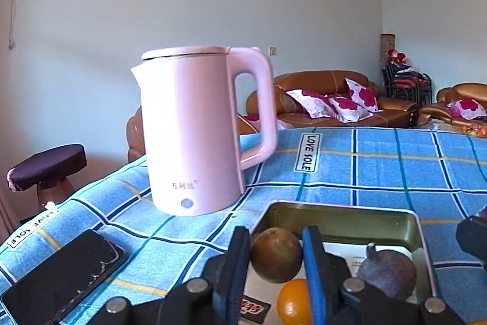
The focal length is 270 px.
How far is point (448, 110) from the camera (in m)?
2.844
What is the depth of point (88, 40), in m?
1.528
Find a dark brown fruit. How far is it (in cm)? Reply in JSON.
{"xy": [277, 253], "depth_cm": 11.7}
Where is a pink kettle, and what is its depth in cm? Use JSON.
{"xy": [196, 162], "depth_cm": 32.6}
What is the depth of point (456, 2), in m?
2.874
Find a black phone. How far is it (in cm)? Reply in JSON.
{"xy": [60, 279], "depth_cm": 18.7}
